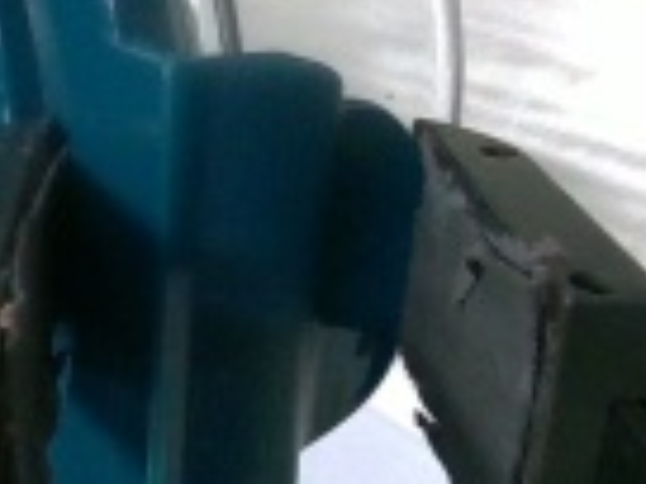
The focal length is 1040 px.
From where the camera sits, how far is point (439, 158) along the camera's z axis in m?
0.099

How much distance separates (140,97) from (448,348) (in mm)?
34

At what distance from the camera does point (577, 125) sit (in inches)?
15.62

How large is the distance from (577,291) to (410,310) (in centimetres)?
2.8

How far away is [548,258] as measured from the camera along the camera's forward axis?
3.15 inches

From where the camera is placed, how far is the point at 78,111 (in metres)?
0.094

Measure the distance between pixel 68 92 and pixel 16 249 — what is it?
0.024m

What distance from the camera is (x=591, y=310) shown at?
76mm

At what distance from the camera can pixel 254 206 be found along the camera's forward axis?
0.092m

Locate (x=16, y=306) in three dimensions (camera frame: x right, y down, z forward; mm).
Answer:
(-22, 5, 73)

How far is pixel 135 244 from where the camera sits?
9.1 centimetres

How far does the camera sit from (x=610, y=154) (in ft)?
1.260

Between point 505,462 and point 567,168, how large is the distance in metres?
0.318

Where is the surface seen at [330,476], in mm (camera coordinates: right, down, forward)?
(1, 87, 400)

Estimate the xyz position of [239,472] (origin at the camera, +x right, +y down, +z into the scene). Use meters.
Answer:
(-0.008, 0.022, 0.101)

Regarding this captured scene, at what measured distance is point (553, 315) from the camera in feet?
0.252
